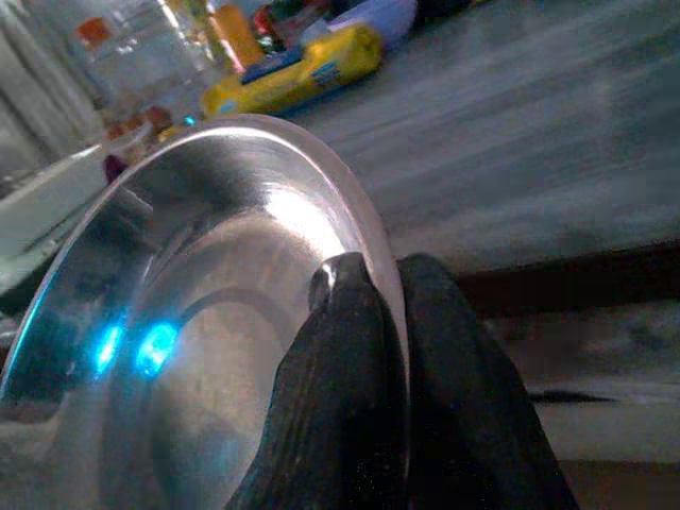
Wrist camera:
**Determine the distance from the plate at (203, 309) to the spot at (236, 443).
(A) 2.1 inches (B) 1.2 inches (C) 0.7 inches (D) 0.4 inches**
(A)

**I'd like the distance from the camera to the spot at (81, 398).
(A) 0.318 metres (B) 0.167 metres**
(B)

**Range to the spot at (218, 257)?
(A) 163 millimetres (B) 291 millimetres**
(A)

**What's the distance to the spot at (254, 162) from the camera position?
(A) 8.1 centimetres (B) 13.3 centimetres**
(B)

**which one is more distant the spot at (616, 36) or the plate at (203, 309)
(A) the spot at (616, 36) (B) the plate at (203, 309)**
(A)

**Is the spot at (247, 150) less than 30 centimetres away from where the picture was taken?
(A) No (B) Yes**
(B)

